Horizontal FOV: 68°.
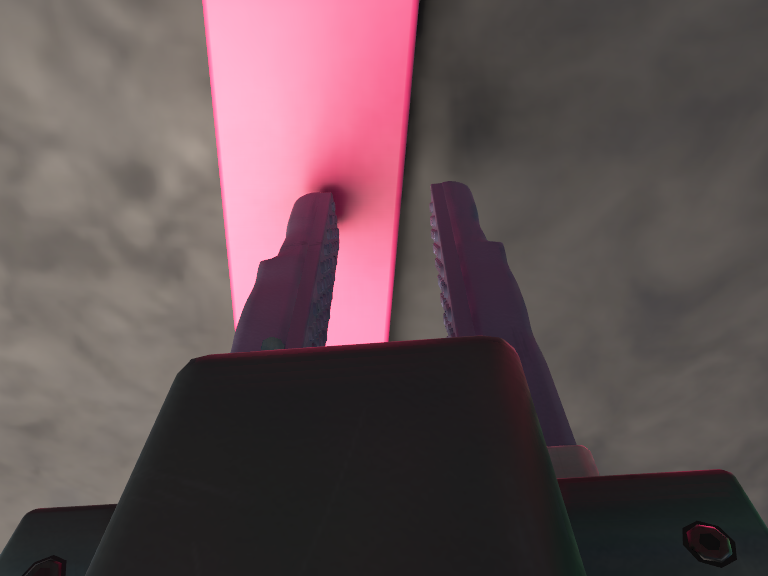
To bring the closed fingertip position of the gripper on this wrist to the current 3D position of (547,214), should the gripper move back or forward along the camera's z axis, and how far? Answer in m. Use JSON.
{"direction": "forward", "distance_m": 0.026}

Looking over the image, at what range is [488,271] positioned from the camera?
119 mm

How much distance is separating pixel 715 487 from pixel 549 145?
13.8 cm

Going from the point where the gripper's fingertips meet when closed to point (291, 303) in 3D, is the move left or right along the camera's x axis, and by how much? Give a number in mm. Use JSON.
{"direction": "left", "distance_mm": 19}

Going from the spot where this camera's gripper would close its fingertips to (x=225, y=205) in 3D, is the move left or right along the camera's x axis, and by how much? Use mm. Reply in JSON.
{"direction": "left", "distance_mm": 48}

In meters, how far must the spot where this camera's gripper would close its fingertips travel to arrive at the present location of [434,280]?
0.049

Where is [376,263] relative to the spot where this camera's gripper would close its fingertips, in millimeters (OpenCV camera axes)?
(-2, 14, 16)

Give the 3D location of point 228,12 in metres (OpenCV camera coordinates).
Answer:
(-0.039, -0.070, 0.143)

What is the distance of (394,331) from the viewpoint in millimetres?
222

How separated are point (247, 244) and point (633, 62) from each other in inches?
5.07

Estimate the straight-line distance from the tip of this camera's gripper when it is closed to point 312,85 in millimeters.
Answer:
41

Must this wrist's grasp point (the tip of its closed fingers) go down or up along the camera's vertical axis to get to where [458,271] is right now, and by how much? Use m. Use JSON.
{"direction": "down", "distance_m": 0.019}

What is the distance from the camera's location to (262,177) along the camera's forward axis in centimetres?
16.8

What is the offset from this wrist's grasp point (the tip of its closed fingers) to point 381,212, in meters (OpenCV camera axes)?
(-0.001, -0.001, 0.006)

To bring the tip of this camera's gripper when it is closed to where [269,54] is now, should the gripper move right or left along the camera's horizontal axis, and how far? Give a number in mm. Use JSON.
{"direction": "left", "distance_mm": 30}

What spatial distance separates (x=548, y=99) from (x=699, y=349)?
123mm

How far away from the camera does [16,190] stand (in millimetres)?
190

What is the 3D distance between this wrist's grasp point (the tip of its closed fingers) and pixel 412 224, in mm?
30

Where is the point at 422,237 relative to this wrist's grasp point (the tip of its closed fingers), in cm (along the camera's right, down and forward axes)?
(1.4, 0.4, 3.1)

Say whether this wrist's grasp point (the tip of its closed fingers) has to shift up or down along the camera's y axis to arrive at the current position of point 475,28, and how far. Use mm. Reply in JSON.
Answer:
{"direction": "up", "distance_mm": 52}
